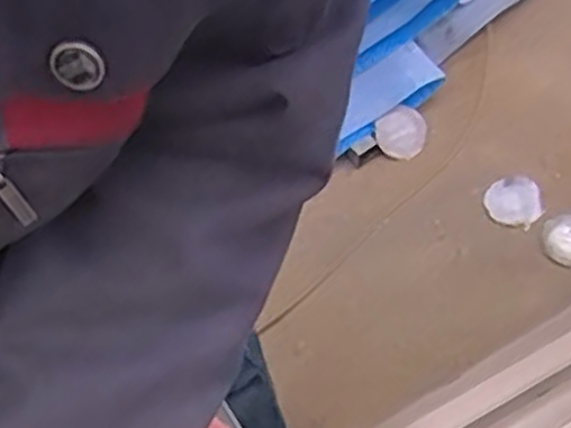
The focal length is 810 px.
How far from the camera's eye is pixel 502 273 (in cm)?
145.4

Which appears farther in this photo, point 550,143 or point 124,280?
point 550,143

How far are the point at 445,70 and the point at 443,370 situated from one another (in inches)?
27.68

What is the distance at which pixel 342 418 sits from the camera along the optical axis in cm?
130.7

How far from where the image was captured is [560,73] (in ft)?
5.474

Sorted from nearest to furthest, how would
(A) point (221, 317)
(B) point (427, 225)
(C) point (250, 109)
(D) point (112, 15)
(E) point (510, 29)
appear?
1. (D) point (112, 15)
2. (C) point (250, 109)
3. (A) point (221, 317)
4. (B) point (427, 225)
5. (E) point (510, 29)

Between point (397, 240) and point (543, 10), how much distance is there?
0.636 m

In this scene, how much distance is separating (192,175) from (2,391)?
0.120 m

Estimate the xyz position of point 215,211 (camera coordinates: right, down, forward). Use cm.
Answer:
(-3.0, -0.1, 35.9)

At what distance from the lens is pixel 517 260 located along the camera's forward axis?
57.55 inches

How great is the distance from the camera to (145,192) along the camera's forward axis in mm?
358

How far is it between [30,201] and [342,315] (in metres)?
1.202

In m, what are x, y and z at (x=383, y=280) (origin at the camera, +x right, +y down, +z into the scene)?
(0.185, 0.123, 1.490)

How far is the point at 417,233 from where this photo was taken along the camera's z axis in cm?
152.8

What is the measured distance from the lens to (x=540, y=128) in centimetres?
161.5

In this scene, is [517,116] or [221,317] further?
[517,116]

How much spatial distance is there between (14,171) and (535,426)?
1.375 ft

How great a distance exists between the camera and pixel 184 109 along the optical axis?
13.70 inches

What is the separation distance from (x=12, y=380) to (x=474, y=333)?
1.121m

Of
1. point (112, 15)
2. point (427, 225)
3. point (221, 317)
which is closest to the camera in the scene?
point (112, 15)

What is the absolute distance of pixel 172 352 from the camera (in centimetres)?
37.2

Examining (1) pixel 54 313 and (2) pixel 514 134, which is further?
(2) pixel 514 134

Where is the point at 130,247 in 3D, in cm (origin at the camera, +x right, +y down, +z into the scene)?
(-6.6, 1.4, 36.1)
